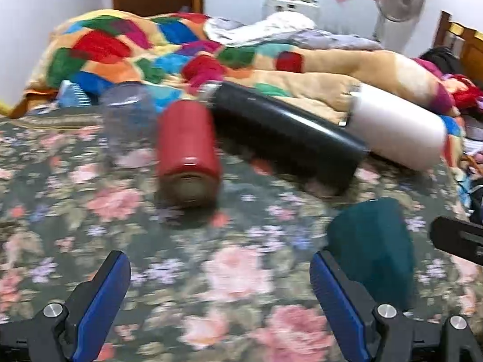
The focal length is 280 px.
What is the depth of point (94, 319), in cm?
7.1
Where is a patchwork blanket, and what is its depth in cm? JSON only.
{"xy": [174, 52], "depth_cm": 81.1}
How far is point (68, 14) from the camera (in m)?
1.631
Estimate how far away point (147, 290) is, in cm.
21.0
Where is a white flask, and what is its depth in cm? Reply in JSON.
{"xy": [394, 127], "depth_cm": 28.3}
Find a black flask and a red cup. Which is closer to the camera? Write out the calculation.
Black flask: pixel (287, 136), depth ≈ 28.0 cm
Red cup: pixel (188, 154), depth ≈ 23.9 cm
Compare the depths: 23.9 < 28.0
Answer: red cup
